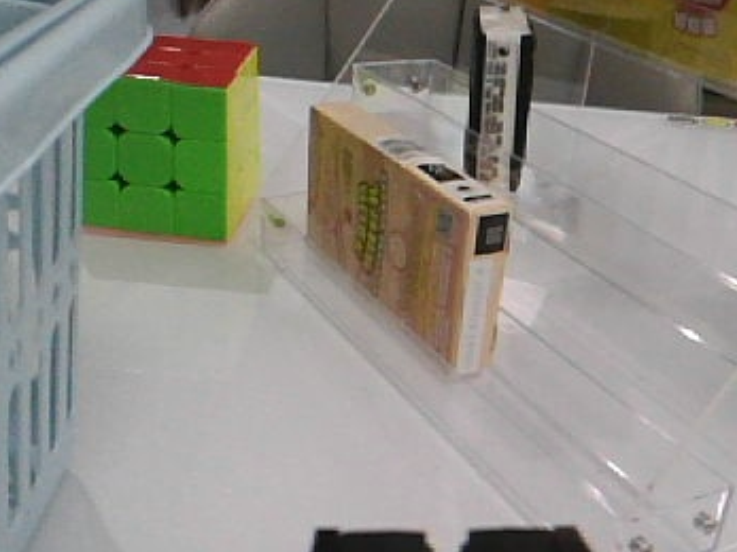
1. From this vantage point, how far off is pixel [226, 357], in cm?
Around 49.5 centimeters.
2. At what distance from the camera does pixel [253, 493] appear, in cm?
Estimated at 40.6 centimeters.
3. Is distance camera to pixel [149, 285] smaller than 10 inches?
No.
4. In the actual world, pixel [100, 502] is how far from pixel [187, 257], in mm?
The distance is about 211 millimeters.
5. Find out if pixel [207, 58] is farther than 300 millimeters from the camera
Yes.
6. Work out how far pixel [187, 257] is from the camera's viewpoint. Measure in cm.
58.6 centimeters or so.
